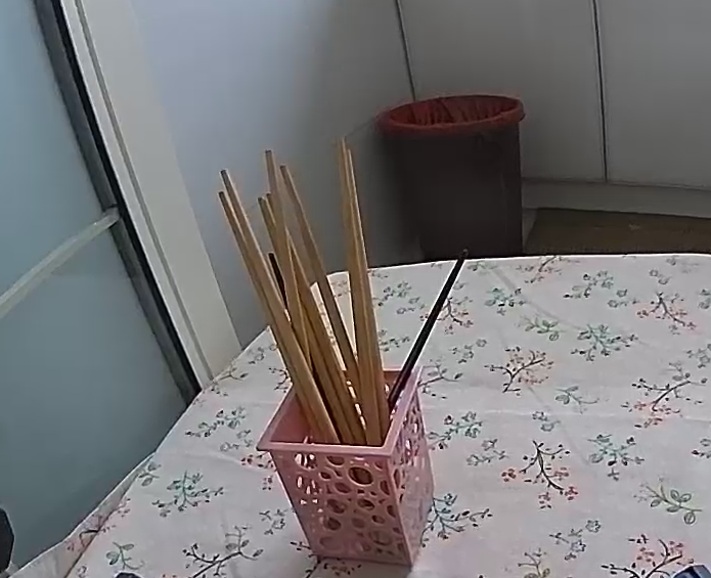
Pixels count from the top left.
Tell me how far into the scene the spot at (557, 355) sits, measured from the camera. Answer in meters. 0.502 meters, roughly.
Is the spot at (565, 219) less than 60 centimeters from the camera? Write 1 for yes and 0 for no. 0
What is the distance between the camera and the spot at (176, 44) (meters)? 0.708 meters, roughly.
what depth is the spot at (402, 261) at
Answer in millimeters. It's about 1298 millimeters away.
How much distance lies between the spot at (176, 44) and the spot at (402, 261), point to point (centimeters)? My estimate is 71.1 centimeters.
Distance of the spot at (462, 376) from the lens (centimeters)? It's about 50.8 centimeters away.
